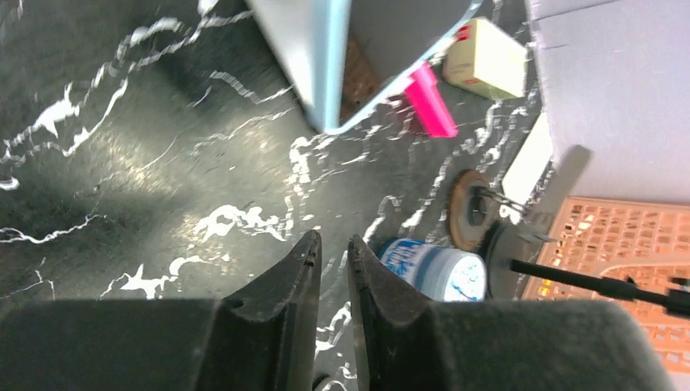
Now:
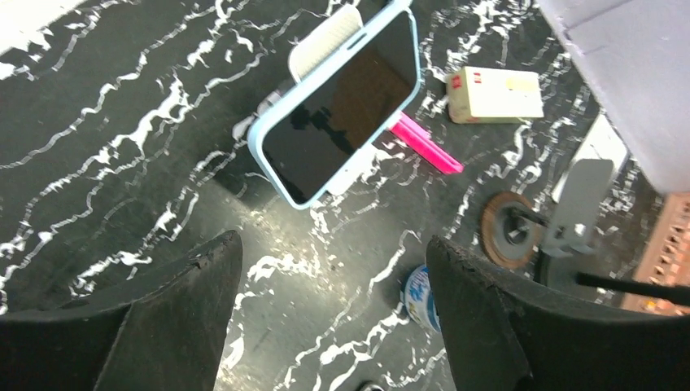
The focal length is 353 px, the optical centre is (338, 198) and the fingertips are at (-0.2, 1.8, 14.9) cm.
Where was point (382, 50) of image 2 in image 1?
out of view
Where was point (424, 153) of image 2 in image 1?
[422, 107]
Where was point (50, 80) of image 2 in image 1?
out of view
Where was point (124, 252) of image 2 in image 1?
out of view
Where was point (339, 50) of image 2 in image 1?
out of view
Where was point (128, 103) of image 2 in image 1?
out of view
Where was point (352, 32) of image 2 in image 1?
out of view
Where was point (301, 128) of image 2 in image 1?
out of view
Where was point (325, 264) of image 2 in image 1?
[299, 225]
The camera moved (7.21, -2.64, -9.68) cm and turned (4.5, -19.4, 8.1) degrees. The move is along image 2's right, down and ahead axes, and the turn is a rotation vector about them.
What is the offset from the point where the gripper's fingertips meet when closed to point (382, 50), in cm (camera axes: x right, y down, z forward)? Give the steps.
In image 1: out of view, so can't triangulate
Estimated depth ≈ 23.8 cm
Right of the camera = (x - centre x) × depth / focal length = (382 - 338) × 23.8 / 353 = 3.0 cm
Down from the camera = (y - centre y) × depth / focal length = (50 - 198) × 23.8 / 353 = -10.0 cm
From the fingertips = (right, down, depth) - fingertips = (3.0, -10.0, 23.8) - (-0.2, 1.8, 14.9) = (3.2, -11.8, 8.9) cm
Would closing now pinch that exact spot? no
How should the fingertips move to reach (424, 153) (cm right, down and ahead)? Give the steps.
In image 1: (422, 107)
Lens distortion: small
Corrected for the turn = (422, 107) rotated by (-4.5, 19.4, -8.1) degrees = (547, 104)
Parallax in x = 547 - 424 = 123 px
Pixels from centre = 547 - 338 = 209 px
Depth = (focal length × move right - pixels from centre × move ahead) / parallax = (353 × 7.21 - 209 × (-9.68)) / 123 = (2545.13 - (-2023.12)) / 123 = 4568.25 / 123 = 37.1 cm
Right of the camera = (x - centre x) × depth / focal length = (424 - 338) × 37.1 / 353 = 9.0 cm
Down from the camera = (y - centre y) × depth / focal length = (153 - 198) × 37.1 / 353 = -4.7 cm
From the fingertips = (right, down, depth) - fingertips = (9.0, -4.7, 37.1) - (-0.2, 1.8, 14.9) = (9.2, -6.5, 22.2) cm
Would closing now pinch that exact spot? no
